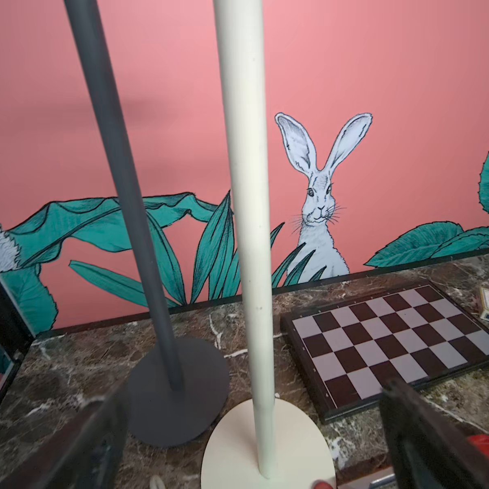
closer to fingertips, the pole at pixel (x=246, y=165) vs the checkered board at pixel (x=404, y=333): the pole
